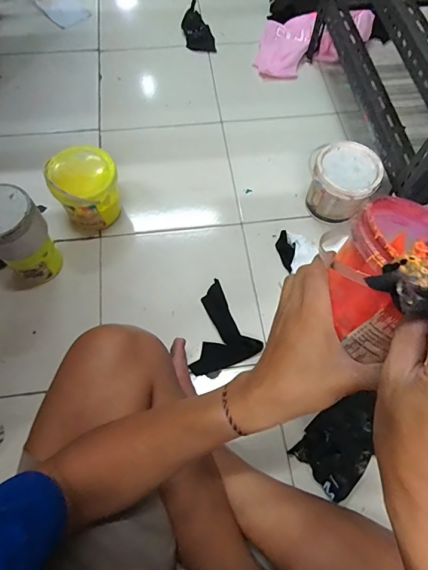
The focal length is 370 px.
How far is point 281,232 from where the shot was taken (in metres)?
0.77

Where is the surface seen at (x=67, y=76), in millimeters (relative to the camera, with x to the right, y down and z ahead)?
(-423, -605, 1048)

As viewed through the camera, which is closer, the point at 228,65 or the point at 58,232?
the point at 58,232

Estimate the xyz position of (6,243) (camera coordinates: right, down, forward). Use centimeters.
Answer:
(-33.1, -6.7, 58.7)

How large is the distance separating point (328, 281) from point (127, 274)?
50.8 centimetres

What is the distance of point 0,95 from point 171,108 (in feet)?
1.48

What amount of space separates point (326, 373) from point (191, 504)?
0.29 metres

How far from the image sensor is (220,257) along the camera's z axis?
75.3cm

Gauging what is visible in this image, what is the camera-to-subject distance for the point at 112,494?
34.6 centimetres

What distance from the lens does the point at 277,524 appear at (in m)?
0.50

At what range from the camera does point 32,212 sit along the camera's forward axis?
0.59 m

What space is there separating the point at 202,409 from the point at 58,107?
102.7 cm

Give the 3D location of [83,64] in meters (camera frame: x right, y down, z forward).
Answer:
(-0.383, -0.653, 1.065)

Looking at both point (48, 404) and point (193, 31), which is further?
point (193, 31)

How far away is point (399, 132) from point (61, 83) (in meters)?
0.91

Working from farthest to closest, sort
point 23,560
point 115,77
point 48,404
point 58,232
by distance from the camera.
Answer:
point 115,77 → point 58,232 → point 48,404 → point 23,560

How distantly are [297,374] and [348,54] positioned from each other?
802 mm

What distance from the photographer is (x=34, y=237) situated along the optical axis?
61.5 cm

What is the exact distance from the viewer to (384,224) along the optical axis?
1.104ft

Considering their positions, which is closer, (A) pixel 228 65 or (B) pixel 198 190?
(B) pixel 198 190

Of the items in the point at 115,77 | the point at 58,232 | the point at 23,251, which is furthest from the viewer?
the point at 115,77

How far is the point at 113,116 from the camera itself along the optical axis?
0.91 meters

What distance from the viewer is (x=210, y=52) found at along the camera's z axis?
1.03 meters
